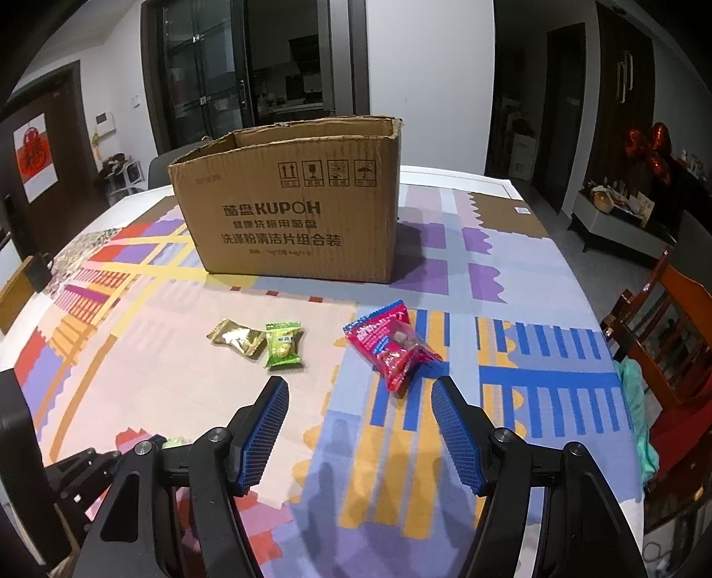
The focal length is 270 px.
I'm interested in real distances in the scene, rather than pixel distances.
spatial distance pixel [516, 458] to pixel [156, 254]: 52 centimetres
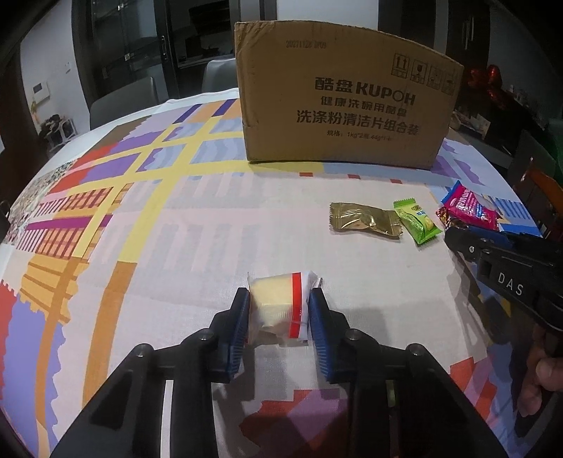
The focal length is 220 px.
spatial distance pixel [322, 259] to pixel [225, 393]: 11 centimetres
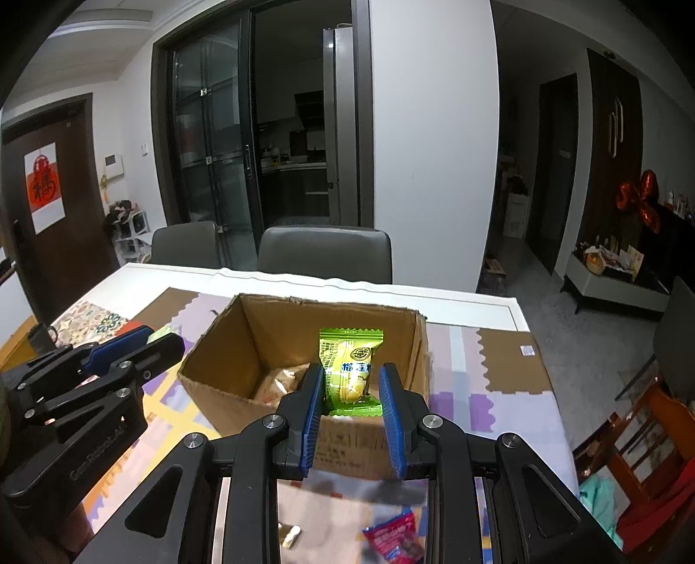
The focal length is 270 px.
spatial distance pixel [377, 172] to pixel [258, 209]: 79 centimetres
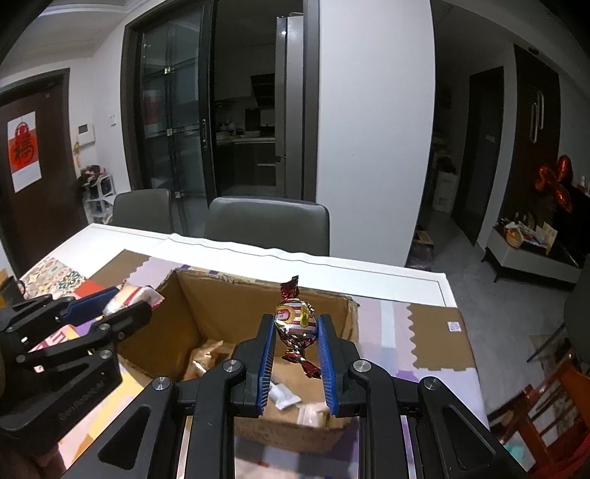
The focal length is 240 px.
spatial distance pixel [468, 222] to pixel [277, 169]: 236 centimetres
